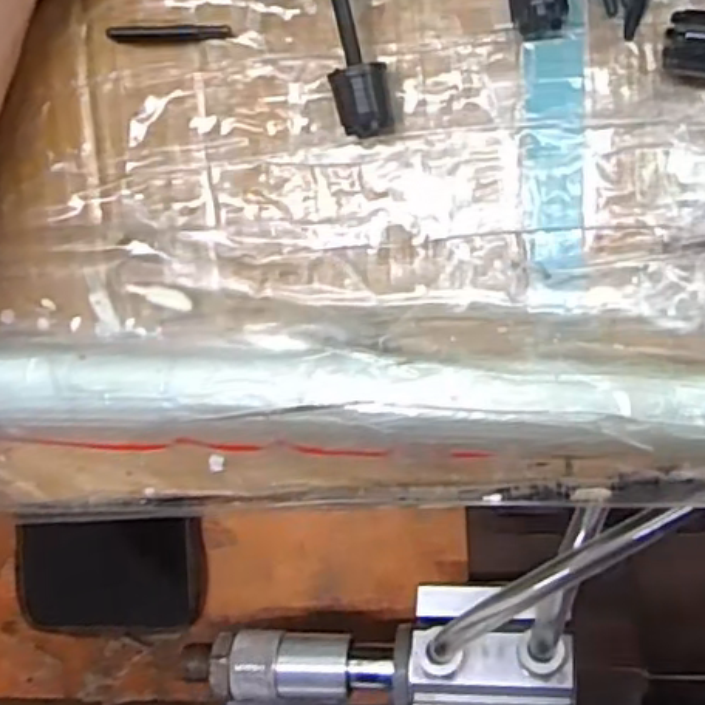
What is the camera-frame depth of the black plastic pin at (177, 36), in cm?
23.0
